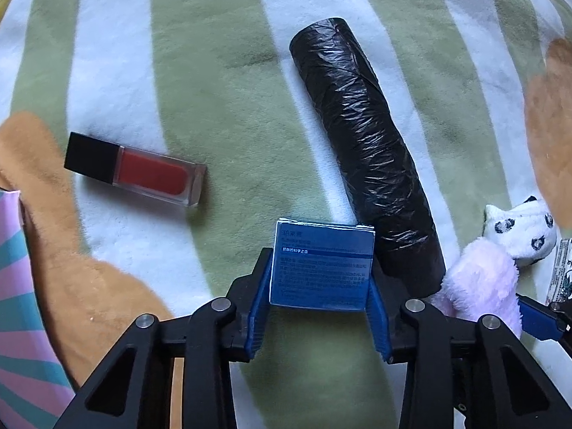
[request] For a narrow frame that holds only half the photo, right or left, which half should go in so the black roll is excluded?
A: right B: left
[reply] B
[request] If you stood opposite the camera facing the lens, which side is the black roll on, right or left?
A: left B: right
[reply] A
